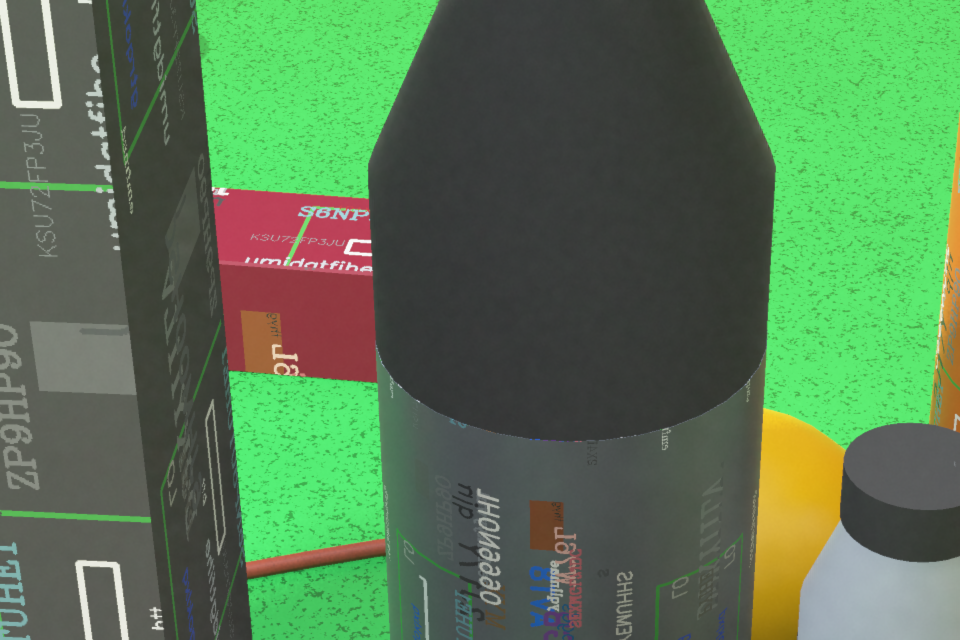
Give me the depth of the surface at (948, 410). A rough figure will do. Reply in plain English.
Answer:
The camera is 58 centimeters from the surface at (948, 410).
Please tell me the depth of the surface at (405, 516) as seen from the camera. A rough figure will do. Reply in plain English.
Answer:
Somewhere near 47 centimeters.
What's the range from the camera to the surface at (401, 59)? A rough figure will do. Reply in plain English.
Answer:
The depth is 91 centimeters.
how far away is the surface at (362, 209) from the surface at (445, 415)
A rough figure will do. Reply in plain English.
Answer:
roughly 29 centimeters
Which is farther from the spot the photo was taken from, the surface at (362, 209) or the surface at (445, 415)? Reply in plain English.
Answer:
The surface at (362, 209), it's more distant.
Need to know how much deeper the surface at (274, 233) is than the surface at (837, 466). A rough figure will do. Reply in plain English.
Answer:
The surface at (274, 233) is 15 centimeters farther back.
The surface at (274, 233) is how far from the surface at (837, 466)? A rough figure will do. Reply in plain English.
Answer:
Close to 22 centimeters.
